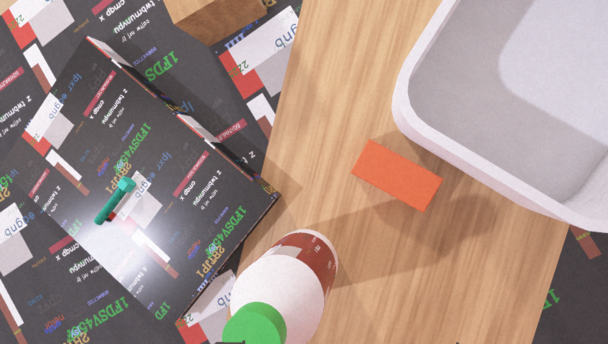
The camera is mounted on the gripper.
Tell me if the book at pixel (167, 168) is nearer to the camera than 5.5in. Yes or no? No
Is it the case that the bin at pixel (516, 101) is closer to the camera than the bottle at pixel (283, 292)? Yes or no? No
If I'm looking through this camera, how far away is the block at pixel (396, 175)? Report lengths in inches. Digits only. 11
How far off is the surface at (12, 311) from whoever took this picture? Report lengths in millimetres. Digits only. 387
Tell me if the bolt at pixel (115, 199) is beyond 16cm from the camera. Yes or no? Yes
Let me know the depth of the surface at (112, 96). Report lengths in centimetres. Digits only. 33
